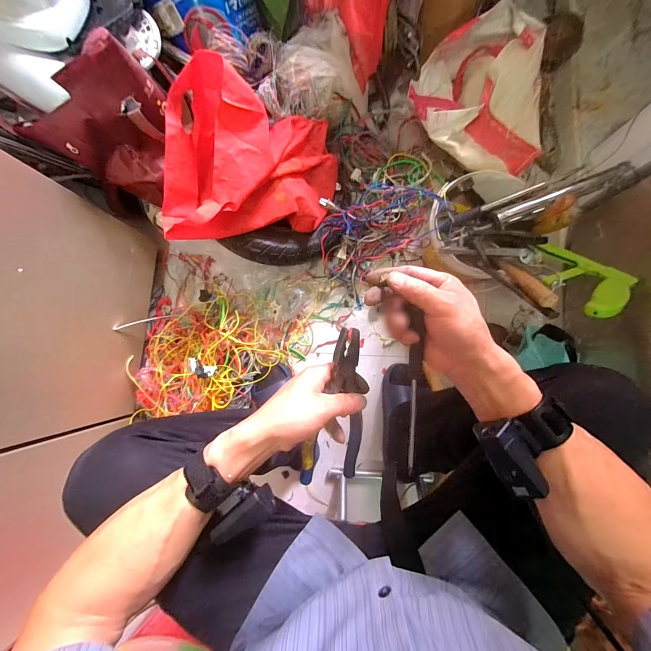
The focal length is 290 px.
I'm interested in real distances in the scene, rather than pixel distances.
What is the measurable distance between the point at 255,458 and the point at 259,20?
0.935 meters

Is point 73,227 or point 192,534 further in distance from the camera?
point 73,227

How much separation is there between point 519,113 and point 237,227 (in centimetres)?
71.2

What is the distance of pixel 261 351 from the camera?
762mm

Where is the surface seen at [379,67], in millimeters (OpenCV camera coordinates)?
(130, -623, 693)

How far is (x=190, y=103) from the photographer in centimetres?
50.8

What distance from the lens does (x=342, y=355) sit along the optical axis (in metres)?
0.335

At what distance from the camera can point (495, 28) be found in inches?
24.84

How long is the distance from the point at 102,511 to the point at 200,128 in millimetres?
612

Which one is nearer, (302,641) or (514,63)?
(302,641)

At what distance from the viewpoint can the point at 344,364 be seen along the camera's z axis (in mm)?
338

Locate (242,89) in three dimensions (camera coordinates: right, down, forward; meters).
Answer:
(-0.136, -0.385, 0.468)

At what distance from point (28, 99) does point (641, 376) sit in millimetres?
1143

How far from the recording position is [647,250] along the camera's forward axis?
1.533 ft

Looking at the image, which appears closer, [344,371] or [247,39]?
[344,371]

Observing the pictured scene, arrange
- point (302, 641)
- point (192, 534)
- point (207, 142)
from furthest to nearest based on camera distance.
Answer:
1. point (207, 142)
2. point (192, 534)
3. point (302, 641)

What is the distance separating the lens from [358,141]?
71.1cm

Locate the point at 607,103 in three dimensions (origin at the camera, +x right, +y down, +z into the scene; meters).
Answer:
(0.691, -0.543, 0.701)

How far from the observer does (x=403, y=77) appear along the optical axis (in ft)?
2.461

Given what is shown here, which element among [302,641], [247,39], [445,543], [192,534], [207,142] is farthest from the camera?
[247,39]

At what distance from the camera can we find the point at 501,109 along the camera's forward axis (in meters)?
0.688

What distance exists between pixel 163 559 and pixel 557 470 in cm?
37.4

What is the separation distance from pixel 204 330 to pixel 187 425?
13.67 inches
